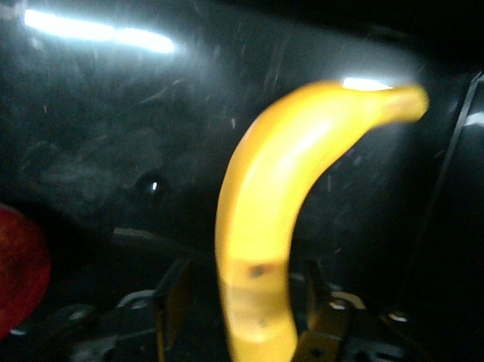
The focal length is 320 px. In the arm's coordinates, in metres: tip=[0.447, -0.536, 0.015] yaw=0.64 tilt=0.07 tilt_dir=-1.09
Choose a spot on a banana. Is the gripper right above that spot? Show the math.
Banana: at (302, 134)
Going straight down, the gripper lands at: (246, 287)
Error right in the image ≈ 0.026 m
Error up in the image ≈ 0.079 m
Image right, in the arm's axes = (cos(yaw), sin(yaw)) = (cos(0.64), sin(0.64)) = (0.802, 0.597)
Image up, in the arm's axes = (-sin(yaw), cos(yaw)) = (-0.597, 0.802)
Move = error right * image right + error up * image up = 0.026 * (0.802, 0.597) + 0.079 * (-0.597, 0.802) = (-0.026, 0.079) m
Goal = tip + move = (0.447, -0.536) + (-0.026, 0.079) = (0.421, -0.457) m
Length of the move = sqrt((-0.026)^2 + 0.079^2) = 0.083 m
Lined up (within 0.02 m)? 0.083 >= 0.02, so no
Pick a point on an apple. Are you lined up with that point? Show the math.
Apple: at (23, 250)
Going straight down, the gripper lands at: (246, 287)
Error right in the image ≈ -0.105 m
Error up in the image ≈ 0.026 m
Image right, in the arm's axes = (cos(yaw), sin(yaw)) = (cos(0.64), sin(0.64)) = (0.802, 0.597)
Image up, in the arm's axes = (-sin(yaw), cos(yaw)) = (-0.597, 0.802)
Move = error right * image right + error up * image up = -0.105 * (0.802, 0.597) + 0.026 * (-0.597, 0.802) = (-0.100, -0.042) m
Goal = tip + move = (0.447, -0.536) + (-0.100, -0.042) = (0.347, -0.578) m
Length of the move = sqrt((-0.100)^2 + (-0.042)^2) = 0.108 m
Lined up (within 0.02 m)? 0.108 >= 0.02, so no
